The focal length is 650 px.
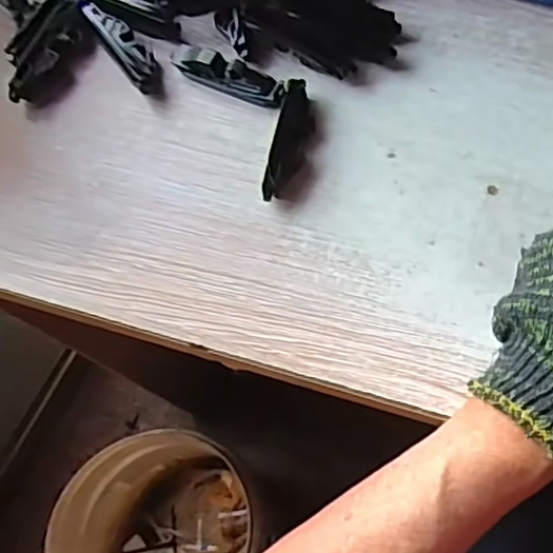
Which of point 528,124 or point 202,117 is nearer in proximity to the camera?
point 528,124

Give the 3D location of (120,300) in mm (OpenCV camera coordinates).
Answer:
(-84, 15, 405)

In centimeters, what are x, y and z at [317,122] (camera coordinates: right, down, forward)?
(2.9, -9.5, 41.7)

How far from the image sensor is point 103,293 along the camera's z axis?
0.408m

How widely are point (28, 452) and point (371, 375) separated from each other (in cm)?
96.4

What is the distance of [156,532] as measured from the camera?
100.4 centimetres

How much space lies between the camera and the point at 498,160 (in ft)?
1.250

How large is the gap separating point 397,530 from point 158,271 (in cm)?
20.7

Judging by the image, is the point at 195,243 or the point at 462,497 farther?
the point at 195,243

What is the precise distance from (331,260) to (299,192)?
0.050m

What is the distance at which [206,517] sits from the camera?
1.004 metres

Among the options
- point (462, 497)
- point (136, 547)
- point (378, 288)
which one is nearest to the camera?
point (462, 497)

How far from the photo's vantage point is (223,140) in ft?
1.403

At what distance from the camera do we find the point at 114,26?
1.528ft

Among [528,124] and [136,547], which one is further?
[136,547]

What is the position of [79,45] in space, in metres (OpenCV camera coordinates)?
(-0.121, -0.149, 0.479)

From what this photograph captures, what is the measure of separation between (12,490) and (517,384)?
1.067m

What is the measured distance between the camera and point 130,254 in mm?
414

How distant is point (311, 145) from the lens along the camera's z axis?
16.20 inches

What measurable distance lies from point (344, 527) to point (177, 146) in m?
0.258

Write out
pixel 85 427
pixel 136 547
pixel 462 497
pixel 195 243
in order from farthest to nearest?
pixel 85 427 → pixel 136 547 → pixel 195 243 → pixel 462 497

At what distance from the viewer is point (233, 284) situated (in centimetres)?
38.8

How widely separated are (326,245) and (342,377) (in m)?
0.080
